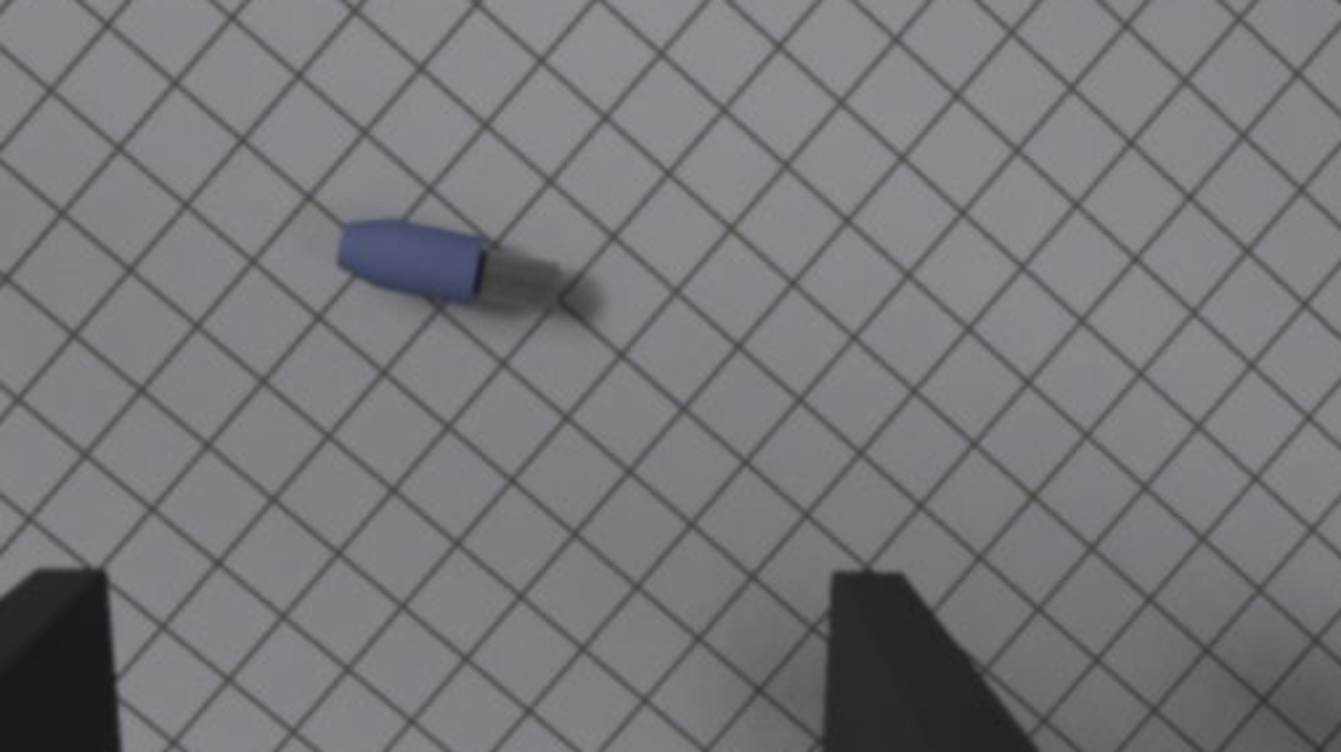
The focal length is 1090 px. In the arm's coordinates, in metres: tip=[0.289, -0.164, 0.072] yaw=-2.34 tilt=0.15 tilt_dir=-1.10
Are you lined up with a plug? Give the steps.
Plug: pixel (443, 266)
Spot straight below the gripper: (499, 472)
Error right in the image ≈ -0.009 m
Error up in the image ≈ 0.036 m
Image right, in the arm's axes = (cos(yaw), sin(yaw)) = (cos(-2.34), sin(-2.34)) = (-0.696, -0.718)
Image up, in the arm's axes = (-sin(yaw), cos(yaw)) = (0.718, -0.696)
Move = error right × image right + error up × image up = -0.009 × (-0.696, -0.718) + 0.036 × (0.718, -0.696) = (0.032, -0.019) m
Goal = tip + move = (0.289, -0.164) + (0.032, -0.019) = (0.321, -0.183) m
Distance to move = √(0.032² + (-0.019)²) = 0.037 m
Lined up (within 0.02 m)? 0.037 ≥ 0.02, so no
